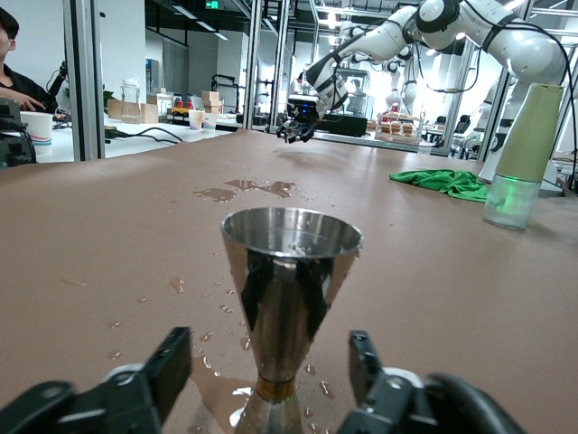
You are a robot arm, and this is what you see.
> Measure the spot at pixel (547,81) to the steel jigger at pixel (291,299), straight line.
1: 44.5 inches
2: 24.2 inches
1: 44.5 inches
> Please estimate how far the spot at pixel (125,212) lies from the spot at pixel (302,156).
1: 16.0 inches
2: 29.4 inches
2: 29.4 inches
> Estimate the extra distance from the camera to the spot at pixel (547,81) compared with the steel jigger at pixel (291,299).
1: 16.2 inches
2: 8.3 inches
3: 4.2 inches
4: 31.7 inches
4: 31.7 inches
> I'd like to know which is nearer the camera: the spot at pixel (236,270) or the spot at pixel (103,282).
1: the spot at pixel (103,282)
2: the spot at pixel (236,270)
2: the spot at pixel (236,270)
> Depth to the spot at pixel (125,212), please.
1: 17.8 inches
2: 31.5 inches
1: 17.8 inches
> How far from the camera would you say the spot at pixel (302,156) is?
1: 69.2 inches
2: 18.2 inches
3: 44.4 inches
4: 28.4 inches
3: 44.4 inches
